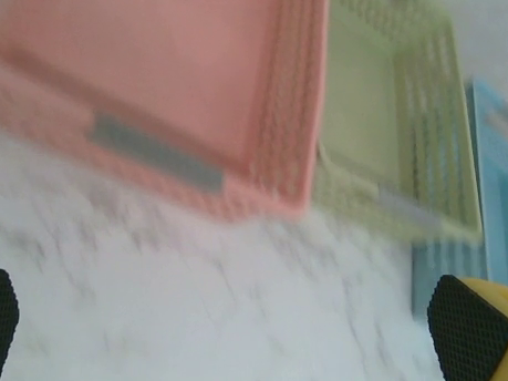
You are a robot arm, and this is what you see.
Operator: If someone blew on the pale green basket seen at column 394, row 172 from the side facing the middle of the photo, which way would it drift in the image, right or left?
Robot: right
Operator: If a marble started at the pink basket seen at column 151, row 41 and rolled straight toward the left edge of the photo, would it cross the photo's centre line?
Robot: no
